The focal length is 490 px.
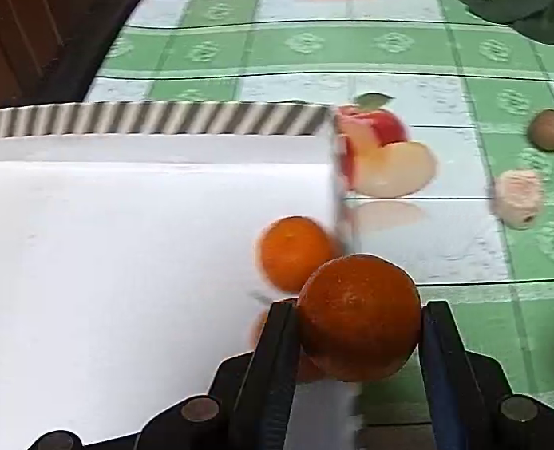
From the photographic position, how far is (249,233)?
0.22m

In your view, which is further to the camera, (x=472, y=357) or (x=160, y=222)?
(x=160, y=222)

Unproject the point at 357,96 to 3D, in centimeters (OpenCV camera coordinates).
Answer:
(4.5, -7.3, 27.1)

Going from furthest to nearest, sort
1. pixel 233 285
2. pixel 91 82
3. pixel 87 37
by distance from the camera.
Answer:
1. pixel 87 37
2. pixel 91 82
3. pixel 233 285

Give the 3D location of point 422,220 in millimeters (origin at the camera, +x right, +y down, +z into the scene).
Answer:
(66, -2, 219)

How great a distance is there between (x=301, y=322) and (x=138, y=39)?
0.924ft

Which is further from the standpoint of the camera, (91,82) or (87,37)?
(87,37)

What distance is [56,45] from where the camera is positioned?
1.32 m

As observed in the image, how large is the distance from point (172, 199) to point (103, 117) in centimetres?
5.3

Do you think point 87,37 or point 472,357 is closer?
point 472,357

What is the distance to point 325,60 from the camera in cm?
29.4

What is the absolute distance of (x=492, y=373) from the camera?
0.09 metres

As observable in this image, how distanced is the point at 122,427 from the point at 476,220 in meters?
0.18

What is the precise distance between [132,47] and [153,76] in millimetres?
42

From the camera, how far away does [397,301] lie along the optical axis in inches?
4.48

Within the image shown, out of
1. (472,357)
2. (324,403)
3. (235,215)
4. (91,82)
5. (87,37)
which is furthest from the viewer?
(87,37)

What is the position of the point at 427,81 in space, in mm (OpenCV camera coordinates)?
(88, -85, 273)

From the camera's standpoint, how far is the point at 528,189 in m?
0.20

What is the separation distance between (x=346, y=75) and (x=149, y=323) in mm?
182

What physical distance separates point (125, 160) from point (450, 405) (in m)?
0.20

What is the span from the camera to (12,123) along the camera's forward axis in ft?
0.75

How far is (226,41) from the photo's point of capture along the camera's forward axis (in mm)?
317

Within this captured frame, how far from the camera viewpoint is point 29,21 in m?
1.21
